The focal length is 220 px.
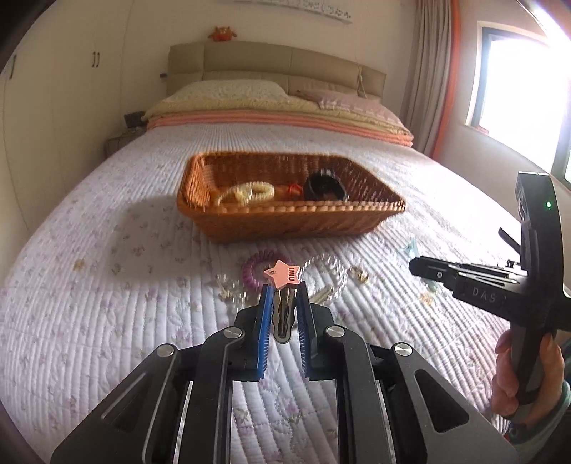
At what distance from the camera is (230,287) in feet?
0.65

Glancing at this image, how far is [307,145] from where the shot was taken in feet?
2.34

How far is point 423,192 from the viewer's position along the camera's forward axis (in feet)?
1.70

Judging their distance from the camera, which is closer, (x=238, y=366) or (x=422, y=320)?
(x=238, y=366)

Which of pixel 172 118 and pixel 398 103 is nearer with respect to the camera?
pixel 172 118

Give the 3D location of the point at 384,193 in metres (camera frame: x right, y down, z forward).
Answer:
(0.149, -0.063, 0.301)

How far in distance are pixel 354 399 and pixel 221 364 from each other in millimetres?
40

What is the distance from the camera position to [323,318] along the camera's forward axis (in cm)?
8.6

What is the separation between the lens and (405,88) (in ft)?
5.51

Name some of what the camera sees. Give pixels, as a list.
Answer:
- curtain (427, 71)

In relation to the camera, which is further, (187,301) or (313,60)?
(313,60)

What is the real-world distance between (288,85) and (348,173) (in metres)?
1.46

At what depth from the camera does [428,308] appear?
0.650 ft

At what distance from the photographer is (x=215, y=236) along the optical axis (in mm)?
234

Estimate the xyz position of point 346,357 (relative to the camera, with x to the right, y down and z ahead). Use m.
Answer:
(0.019, 0.038, 0.059)

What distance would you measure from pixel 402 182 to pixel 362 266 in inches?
17.01

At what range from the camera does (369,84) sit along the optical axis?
1.53m

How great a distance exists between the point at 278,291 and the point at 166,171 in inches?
16.16
